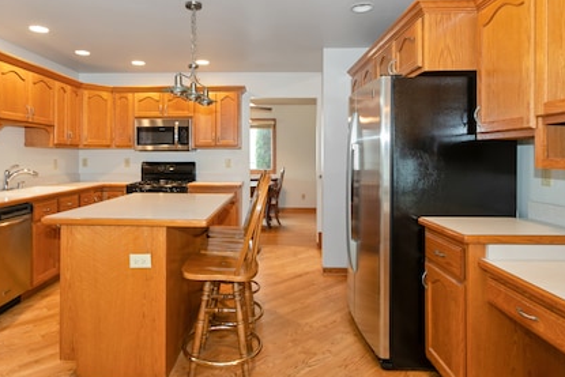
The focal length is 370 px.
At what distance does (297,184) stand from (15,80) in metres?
5.81

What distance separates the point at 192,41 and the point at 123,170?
2303 mm

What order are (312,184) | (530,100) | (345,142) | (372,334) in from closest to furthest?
(530,100), (372,334), (345,142), (312,184)

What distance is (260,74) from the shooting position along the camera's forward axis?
4928 mm

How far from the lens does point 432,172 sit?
87.5 inches

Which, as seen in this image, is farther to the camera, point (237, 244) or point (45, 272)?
point (45, 272)

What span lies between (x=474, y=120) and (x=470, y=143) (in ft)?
0.43

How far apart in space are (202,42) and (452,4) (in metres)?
2.28

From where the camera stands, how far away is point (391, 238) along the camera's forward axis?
2244 mm

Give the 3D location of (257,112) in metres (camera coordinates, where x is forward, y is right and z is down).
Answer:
(7.86, -0.56, -1.66)

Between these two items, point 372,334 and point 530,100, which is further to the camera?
point 372,334

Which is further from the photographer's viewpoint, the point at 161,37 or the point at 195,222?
the point at 161,37

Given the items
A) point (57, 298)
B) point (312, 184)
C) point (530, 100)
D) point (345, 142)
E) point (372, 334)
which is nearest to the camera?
point (530, 100)

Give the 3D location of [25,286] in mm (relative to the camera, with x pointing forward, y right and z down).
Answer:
(2949, -2138, 807)

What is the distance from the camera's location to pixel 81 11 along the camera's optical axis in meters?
2.64

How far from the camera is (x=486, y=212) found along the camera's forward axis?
2286mm

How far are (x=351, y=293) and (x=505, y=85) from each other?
1698 millimetres

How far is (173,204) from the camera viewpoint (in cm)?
241

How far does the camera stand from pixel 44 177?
400 cm

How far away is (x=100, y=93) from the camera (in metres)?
4.41

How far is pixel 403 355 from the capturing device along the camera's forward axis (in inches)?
92.8

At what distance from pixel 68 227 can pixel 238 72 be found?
3465mm

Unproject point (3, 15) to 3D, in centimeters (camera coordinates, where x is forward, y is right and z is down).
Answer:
(265, -224, -139)
